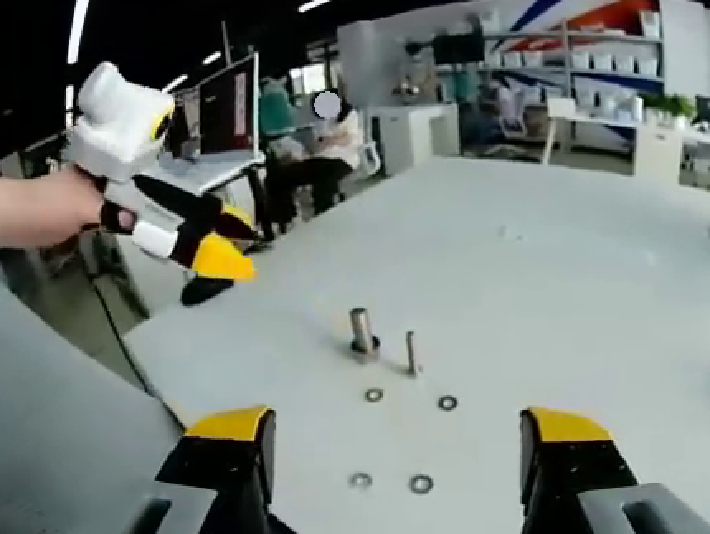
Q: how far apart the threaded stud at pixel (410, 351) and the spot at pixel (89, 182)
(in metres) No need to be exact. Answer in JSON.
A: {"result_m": 0.33}
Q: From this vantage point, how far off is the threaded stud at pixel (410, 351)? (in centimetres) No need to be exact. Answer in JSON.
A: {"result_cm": 35}
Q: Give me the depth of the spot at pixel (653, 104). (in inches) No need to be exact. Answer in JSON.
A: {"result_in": 81}
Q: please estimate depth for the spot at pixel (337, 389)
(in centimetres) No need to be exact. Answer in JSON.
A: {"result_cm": 37}
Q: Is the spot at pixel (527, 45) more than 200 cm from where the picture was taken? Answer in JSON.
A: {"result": true}
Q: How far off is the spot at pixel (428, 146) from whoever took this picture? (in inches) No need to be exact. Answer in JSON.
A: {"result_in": 145}
